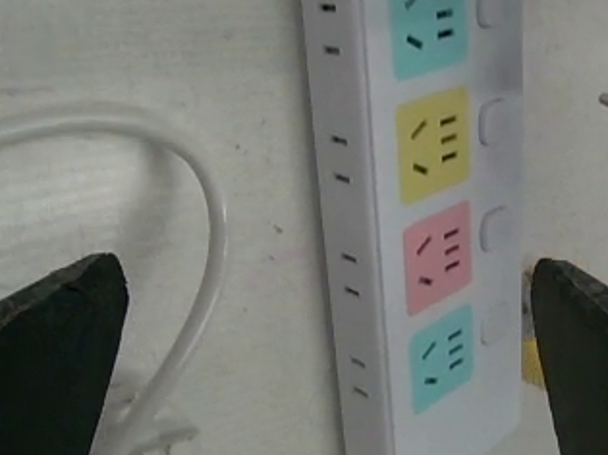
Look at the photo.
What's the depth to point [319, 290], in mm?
Roughly 277 millimeters
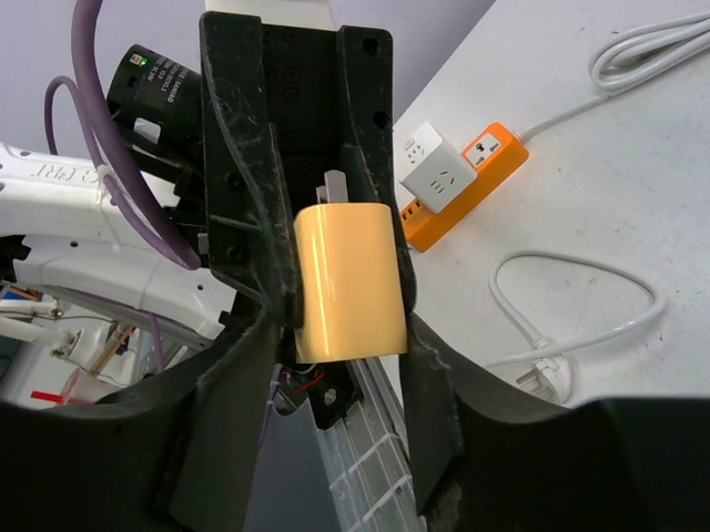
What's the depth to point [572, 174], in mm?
Roughly 400 millimeters
